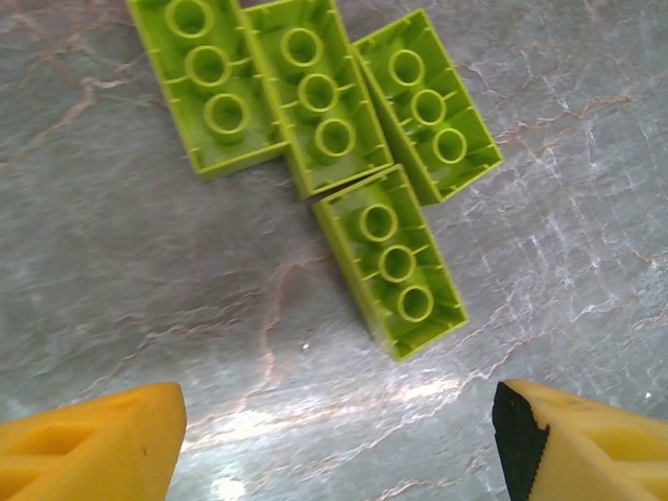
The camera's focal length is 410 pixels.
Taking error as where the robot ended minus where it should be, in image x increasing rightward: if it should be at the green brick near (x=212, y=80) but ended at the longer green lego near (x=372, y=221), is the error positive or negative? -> positive
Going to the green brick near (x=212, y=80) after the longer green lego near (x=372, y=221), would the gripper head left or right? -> left
